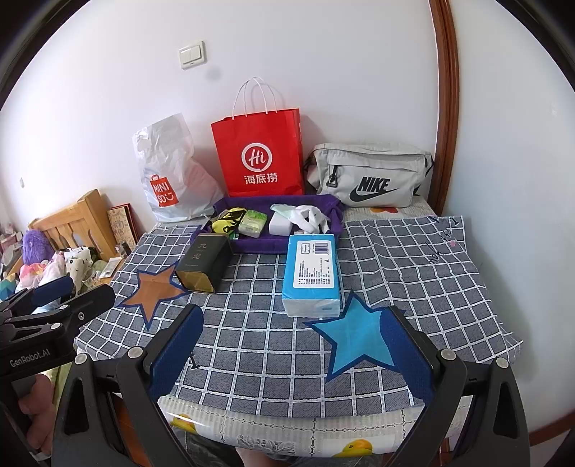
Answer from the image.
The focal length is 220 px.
**Question:** For the purple soft tray and the white Miniso bag located at <180, 192>, which is farther from the camera?
**Answer:** The white Miniso bag.

**Question:** Could you tell me the width of the blue tissue pack in cm? A rough figure will do.
**Answer:** Approximately 9 centimetres.

**Question:** How far is the blue star located at <354, 334> from me, looking through this camera in cm? A rough figure will do.
**Answer:** Approximately 32 centimetres.

**Question:** Need depth of the blue tissue pack from the camera. Measure in cm. A rough figure will do.
**Answer:** Approximately 33 centimetres.

